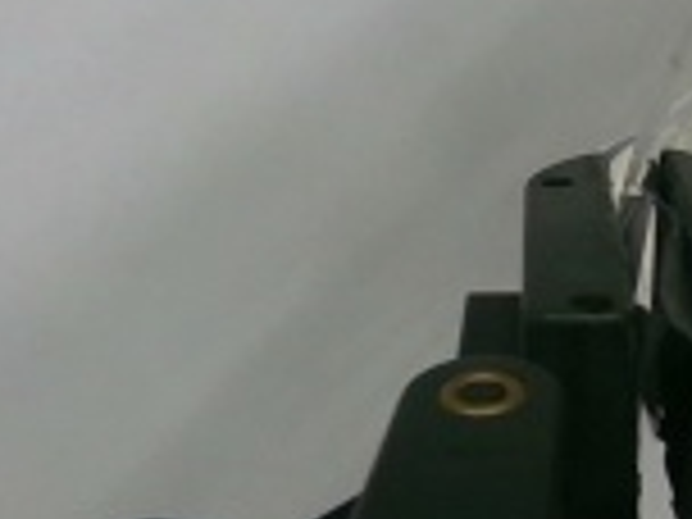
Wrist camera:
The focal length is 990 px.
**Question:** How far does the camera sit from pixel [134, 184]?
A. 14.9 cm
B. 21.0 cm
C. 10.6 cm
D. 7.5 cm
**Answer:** B

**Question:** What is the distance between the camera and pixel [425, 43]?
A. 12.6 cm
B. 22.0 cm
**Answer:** B

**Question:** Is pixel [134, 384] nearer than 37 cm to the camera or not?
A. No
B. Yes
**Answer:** B

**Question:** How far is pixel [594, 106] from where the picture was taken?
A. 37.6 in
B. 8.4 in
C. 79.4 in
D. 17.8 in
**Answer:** B

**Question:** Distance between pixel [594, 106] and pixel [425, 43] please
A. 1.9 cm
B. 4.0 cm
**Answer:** B

